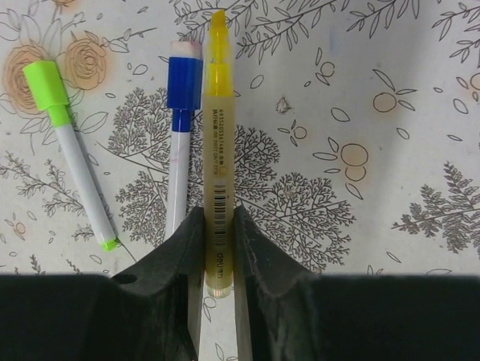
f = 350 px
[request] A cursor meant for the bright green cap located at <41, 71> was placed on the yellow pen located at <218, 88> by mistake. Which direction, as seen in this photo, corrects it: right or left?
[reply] left
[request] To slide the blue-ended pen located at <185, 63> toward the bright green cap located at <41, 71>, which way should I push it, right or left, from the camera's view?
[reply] left
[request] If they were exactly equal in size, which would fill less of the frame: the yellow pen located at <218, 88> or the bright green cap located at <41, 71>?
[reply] the bright green cap
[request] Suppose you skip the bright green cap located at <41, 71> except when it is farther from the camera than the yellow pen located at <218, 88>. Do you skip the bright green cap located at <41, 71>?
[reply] no
